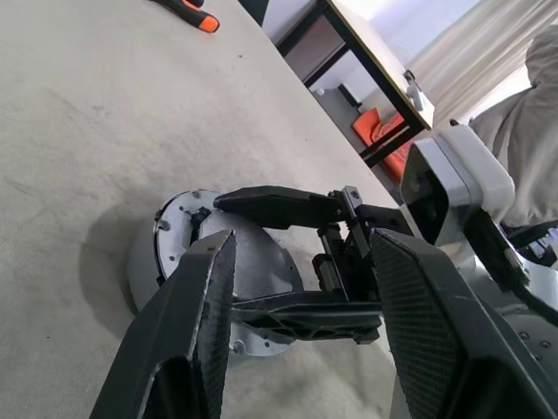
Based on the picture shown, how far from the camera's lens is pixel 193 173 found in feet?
0.84

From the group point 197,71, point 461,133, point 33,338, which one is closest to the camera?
point 33,338

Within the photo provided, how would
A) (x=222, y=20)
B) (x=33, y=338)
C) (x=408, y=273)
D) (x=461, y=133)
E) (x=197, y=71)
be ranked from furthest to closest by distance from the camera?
(x=222, y=20) → (x=197, y=71) → (x=461, y=133) → (x=33, y=338) → (x=408, y=273)

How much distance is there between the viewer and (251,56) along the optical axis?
1.506ft

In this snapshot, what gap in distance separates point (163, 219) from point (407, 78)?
138.3 cm

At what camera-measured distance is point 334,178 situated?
1.398 feet

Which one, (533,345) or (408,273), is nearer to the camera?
(408,273)

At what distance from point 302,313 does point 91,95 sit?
7.30 inches

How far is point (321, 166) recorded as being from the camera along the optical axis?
0.42 meters

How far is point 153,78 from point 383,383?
28.8 centimetres

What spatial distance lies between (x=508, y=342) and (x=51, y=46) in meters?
0.27

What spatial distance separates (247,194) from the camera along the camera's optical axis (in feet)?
0.69

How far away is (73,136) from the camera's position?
0.20m

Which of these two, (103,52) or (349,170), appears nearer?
(103,52)

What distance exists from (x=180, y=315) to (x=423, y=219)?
14.5 cm

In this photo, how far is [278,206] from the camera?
0.22 meters

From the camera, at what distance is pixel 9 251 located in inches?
5.66

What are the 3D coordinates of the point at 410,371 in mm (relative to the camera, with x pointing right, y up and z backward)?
(28, -35, -81)

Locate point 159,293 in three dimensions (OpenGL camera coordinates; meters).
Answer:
(-0.023, -0.016, -0.071)

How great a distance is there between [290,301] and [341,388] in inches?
4.38

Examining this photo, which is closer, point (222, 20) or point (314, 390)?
point (314, 390)

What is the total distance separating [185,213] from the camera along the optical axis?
0.19 m

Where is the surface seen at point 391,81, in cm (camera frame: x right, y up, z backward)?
(34.0, 38.8, -113.7)
